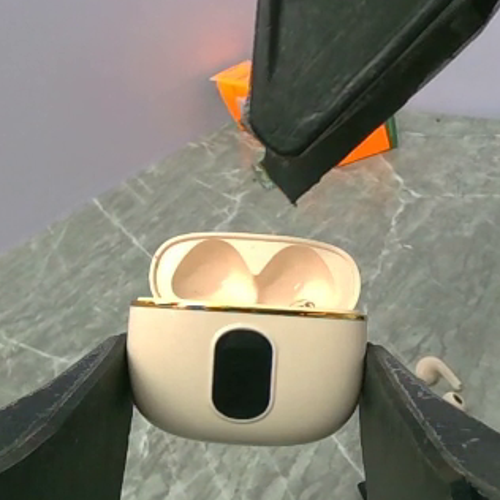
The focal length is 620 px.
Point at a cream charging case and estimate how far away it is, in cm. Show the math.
Position in the image: (249, 334)
Edge pixels: (129, 330), (364, 348)
Span in pixels = √((364 − 129)² + (348 − 330)²) = 236 px
True span ≈ 5.1 cm
Depth = focal length × true span / span in pixels = 620 × 5.1 / 236 = 13.4 cm
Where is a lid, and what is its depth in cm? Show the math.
Position in the image: (212, 268)
Edge pixels: (153, 265), (358, 275)
Span in pixels = √((358 − 153)² + (275 − 265)²) = 205 px
True span ≈ 4.5 cm
Depth = focal length × true span / span in pixels = 620 × 4.5 / 205 = 13.6 cm
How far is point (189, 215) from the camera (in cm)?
67.9
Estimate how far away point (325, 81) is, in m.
0.126
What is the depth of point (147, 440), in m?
0.422
